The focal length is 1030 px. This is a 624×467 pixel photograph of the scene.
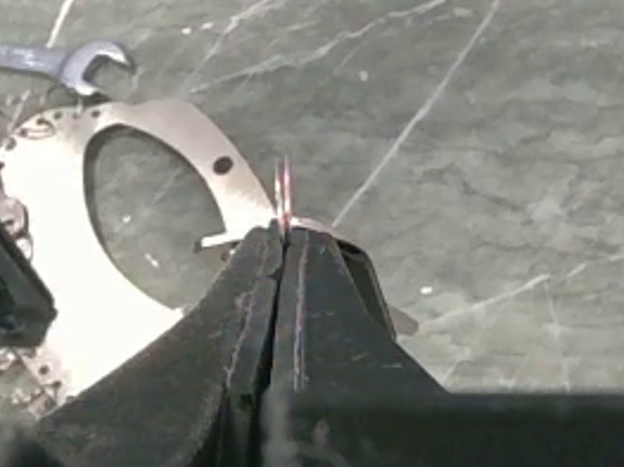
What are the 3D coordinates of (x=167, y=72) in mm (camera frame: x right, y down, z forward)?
(-68, -76, 482)

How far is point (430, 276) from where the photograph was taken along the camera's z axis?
16.13 inches

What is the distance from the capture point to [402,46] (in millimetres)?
461

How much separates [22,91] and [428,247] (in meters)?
0.216

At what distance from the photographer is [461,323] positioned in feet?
1.306

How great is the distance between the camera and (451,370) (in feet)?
1.282

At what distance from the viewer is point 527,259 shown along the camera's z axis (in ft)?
1.326

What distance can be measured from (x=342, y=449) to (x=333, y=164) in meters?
0.409

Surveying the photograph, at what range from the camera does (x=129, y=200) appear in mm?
455

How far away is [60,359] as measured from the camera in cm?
42.6

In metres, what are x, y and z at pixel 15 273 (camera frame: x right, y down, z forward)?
(-0.082, 0.011, 0.291)

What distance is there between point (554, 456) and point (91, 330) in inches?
16.09

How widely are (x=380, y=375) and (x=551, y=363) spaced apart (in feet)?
1.014

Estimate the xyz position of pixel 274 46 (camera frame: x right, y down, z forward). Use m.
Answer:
(-0.018, -0.088, 0.476)

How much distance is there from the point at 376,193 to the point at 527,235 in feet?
0.215

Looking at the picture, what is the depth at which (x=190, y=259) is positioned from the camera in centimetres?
43.6

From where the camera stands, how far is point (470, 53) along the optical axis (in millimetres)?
452
